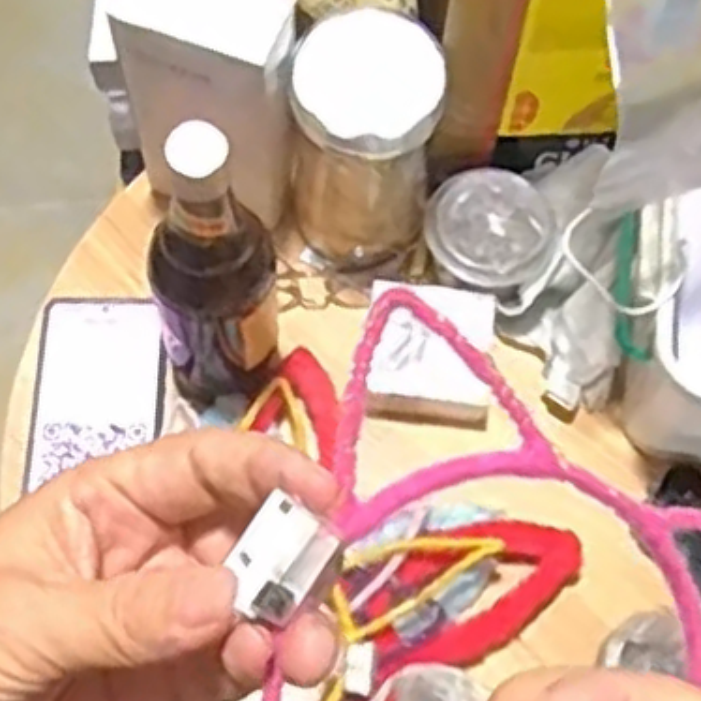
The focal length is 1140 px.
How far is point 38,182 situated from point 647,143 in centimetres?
118.5

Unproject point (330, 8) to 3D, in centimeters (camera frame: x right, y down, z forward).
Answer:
(-1.1, -19.1, 63.0)

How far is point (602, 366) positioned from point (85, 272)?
1.104ft

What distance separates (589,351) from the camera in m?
0.709

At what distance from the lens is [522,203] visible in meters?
0.713

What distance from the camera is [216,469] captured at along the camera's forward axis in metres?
0.278

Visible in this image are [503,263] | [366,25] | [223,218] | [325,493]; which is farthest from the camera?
[503,263]

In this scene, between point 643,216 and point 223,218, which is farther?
point 643,216

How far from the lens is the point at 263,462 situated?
265 mm

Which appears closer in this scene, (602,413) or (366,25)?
(366,25)

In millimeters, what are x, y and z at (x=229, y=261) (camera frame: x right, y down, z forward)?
(-60, -44, 560)

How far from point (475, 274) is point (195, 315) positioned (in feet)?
0.626

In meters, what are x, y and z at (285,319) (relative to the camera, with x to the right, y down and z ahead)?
(-0.041, -0.020, 0.716)

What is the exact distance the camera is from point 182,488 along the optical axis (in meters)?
0.282

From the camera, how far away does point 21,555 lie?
277mm

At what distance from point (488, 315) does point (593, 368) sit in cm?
7.2

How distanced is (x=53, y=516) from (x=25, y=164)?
136.0 cm

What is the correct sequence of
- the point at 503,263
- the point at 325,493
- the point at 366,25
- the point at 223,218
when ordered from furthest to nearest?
the point at 503,263, the point at 366,25, the point at 223,218, the point at 325,493

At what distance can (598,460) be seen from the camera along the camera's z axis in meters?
0.695

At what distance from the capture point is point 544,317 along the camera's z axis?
72.3 centimetres

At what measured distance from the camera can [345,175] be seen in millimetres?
672

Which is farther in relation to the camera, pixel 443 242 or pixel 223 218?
pixel 443 242
